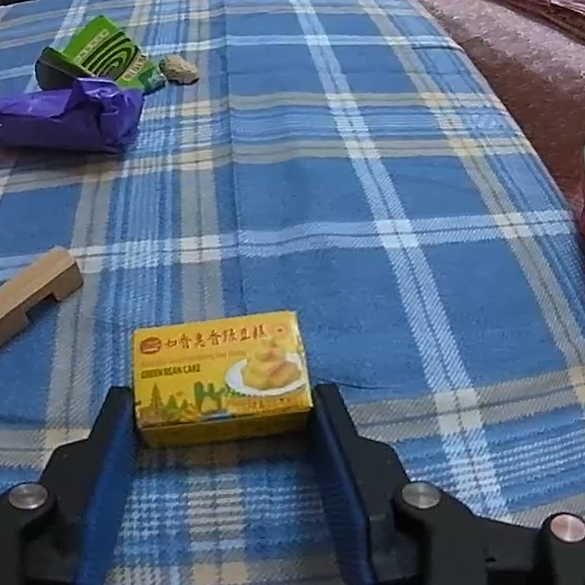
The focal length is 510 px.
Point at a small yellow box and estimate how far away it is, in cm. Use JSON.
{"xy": [229, 378], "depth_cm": 11.7}
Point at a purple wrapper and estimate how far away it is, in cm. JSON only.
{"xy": [94, 114], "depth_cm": 18.7}
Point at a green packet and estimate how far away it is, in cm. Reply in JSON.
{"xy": [99, 50], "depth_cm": 24.6}
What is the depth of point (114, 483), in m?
0.090
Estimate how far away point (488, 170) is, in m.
0.187
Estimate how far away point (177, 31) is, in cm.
28.0
